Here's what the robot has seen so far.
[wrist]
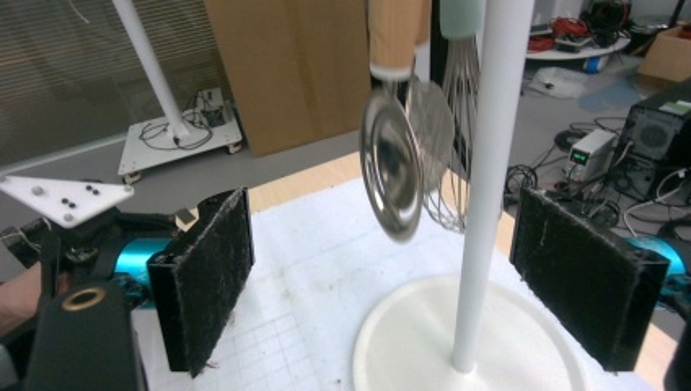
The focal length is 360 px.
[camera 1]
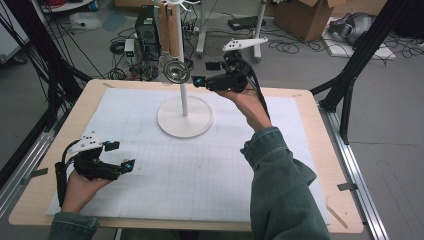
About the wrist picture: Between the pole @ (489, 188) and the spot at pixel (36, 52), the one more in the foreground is the pole @ (489, 188).
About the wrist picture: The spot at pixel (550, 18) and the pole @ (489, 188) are 9.3 ft apart.
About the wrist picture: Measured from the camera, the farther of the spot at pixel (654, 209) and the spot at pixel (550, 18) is the spot at pixel (550, 18).
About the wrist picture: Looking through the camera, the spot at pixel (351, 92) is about 6.5 ft away.
